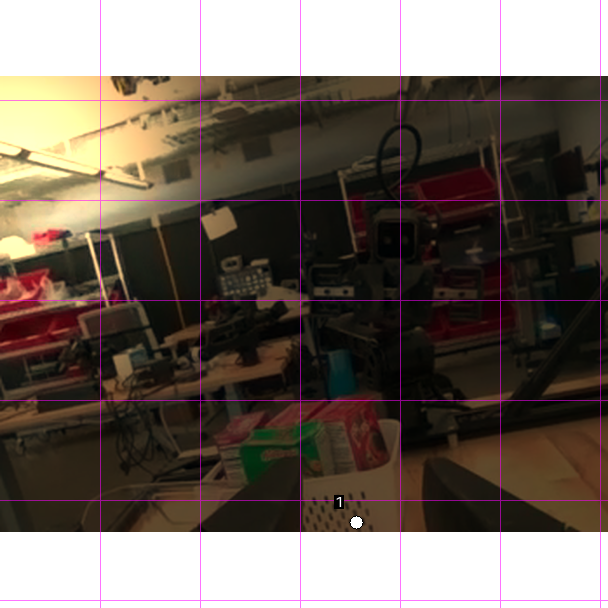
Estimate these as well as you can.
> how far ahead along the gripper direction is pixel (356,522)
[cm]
around 33.8 centimetres
